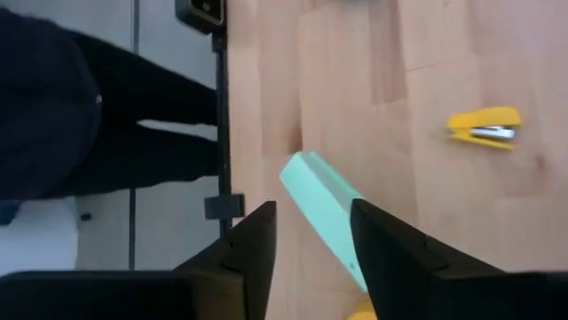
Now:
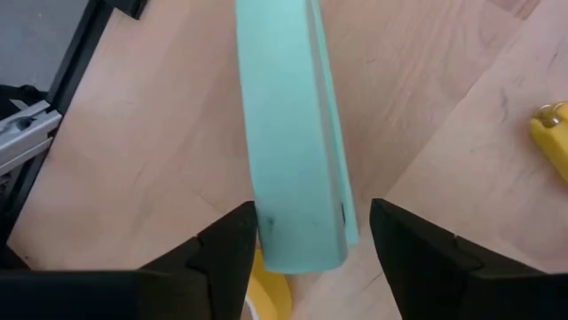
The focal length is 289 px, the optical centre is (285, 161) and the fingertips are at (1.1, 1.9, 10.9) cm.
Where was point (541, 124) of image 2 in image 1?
[451, 134]
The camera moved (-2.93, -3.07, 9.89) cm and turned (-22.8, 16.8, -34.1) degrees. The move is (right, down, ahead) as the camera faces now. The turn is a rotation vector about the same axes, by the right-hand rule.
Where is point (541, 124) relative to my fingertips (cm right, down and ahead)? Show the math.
In image 1: (451, 134)
Lens distortion: small
Corrected for the turn = (451, 134) rotated by (22.8, -16.8, 34.1) degrees = (381, 97)
Parallax in x = 381 - 541 = -160 px
Pixels from centre = 381 - 285 = 96 px
Depth = (focal length * move right - pixels from centre * move ahead) / parallax = (289 * (-2.93) - 96 * 9.89) / (-160) = (-846.77 - 949.44) / (-160) = -1796.21 / (-160) = 11.2 cm
Right of the camera ~ 10.1 cm
Down from the camera ~ -1.4 cm
From the fingertips = (right, down, depth) - fingertips = (10.1, -1.4, 11.2) - (1.1, 1.9, 10.9) = (9.0, -3.3, 0.3) cm
If I closed now, would that point be between the fingertips? no
